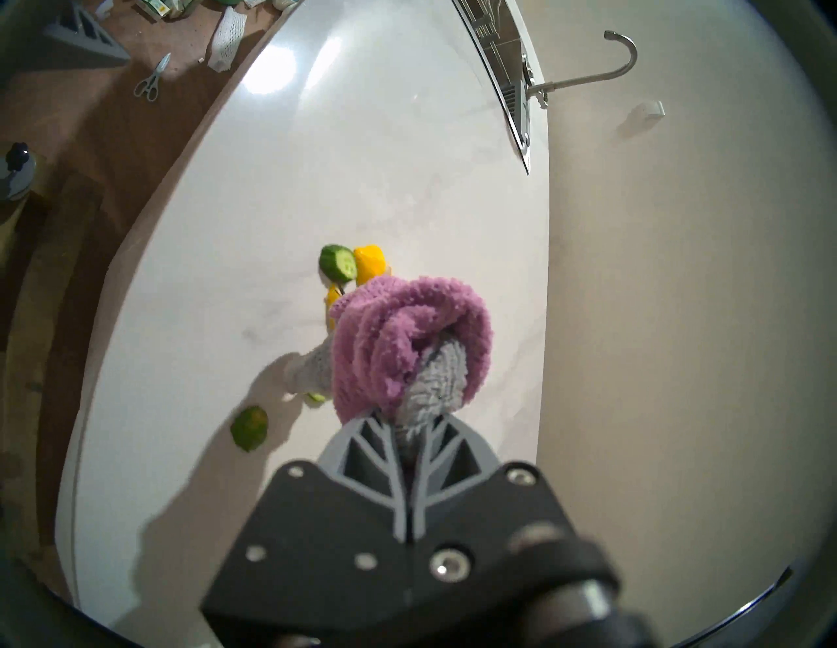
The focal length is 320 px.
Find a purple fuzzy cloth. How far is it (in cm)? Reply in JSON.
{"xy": [387, 320], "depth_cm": 10.6}
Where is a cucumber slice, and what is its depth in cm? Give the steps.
Location: (338, 266)
Edge pixels: (318, 264), (356, 264)
Span in pixels = 356 - 318 = 38 px
True span ≈ 2.5 cm
Distance from the camera = focal length × true span / span in pixels = 320 × 2.5 / 38 = 21.1 cm
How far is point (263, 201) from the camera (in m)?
0.17
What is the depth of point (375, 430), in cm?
9.2
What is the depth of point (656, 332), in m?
0.81
